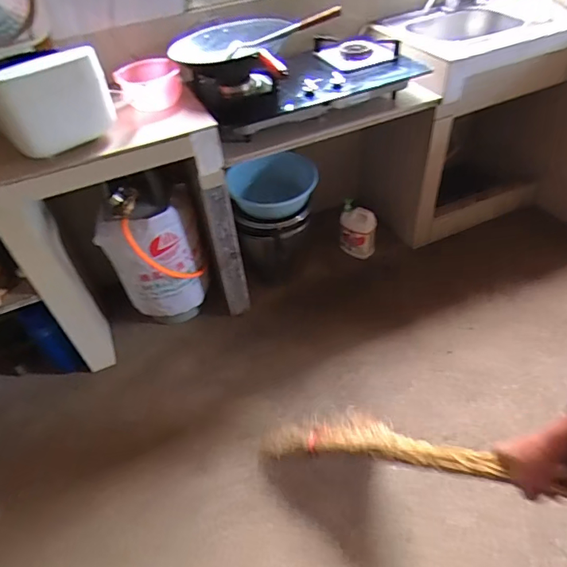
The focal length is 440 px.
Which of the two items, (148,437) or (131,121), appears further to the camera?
(148,437)

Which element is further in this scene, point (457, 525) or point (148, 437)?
point (148, 437)

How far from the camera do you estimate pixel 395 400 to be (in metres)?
1.510

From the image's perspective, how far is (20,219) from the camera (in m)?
1.203

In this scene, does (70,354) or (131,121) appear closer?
(131,121)

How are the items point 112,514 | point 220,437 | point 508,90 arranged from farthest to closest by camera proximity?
1. point 508,90
2. point 220,437
3. point 112,514

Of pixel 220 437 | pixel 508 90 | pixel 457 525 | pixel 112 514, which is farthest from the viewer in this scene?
pixel 508 90

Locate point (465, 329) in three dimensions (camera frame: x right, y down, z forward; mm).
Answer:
(731, 183, 1759)

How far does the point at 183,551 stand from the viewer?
1.233 m

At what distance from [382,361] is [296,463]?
0.532 m

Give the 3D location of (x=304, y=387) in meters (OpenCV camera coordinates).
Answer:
(0.080, 0.396, 1.667)

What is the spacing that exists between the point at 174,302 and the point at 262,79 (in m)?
0.858

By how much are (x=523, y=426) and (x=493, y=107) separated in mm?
1219

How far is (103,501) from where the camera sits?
53.81 inches

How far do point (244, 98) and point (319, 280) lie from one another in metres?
0.852

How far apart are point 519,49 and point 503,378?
1155mm

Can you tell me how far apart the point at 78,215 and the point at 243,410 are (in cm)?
91.2

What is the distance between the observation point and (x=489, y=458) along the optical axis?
67.5cm

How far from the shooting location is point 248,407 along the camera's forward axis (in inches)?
62.35

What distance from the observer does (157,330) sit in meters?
1.801

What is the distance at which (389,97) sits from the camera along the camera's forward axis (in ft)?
4.871

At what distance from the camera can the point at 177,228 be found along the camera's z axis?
147.6 centimetres

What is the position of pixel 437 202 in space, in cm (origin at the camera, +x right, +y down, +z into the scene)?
(73.2, -38.3, 208.3)
